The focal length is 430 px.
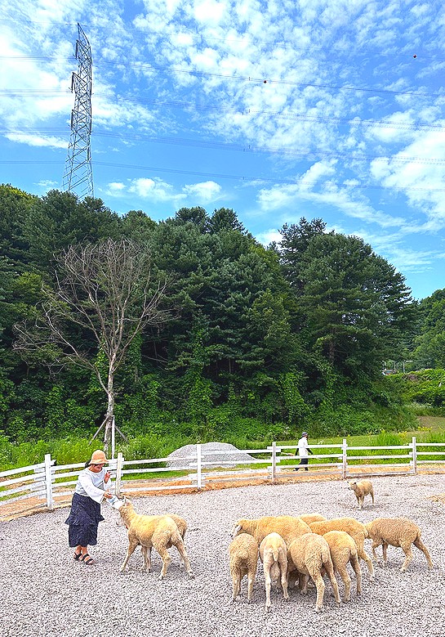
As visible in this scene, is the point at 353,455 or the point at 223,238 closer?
the point at 353,455

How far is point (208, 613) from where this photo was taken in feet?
15.3

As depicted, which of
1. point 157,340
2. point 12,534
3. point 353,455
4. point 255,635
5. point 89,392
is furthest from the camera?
point 157,340

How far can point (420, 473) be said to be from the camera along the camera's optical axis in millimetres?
13898

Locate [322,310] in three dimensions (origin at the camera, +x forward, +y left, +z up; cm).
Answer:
(2922, -678, 56)

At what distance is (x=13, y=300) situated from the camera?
2259 centimetres

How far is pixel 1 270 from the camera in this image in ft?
81.0

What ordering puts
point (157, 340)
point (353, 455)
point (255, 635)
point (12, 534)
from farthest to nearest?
point (157, 340) > point (353, 455) > point (12, 534) > point (255, 635)

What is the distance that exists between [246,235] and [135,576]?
2985 centimetres

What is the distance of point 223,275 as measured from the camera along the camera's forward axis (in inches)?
1061

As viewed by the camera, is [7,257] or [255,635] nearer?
[255,635]

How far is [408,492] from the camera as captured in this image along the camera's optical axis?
1091cm

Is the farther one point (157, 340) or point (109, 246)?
point (157, 340)

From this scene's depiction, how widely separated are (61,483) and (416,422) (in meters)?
25.4

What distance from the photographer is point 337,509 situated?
9156mm

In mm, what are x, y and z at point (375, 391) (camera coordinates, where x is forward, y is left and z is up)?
(30469, -10842, -5160)

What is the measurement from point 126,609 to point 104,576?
1.06 m

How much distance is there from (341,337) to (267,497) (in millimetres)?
21334

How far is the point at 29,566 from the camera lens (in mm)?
6262

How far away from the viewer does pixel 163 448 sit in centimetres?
1706

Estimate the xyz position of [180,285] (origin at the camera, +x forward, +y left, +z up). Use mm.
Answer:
(25719, 2496, 1958)

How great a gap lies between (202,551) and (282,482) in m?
6.09

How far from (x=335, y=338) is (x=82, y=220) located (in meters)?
18.3
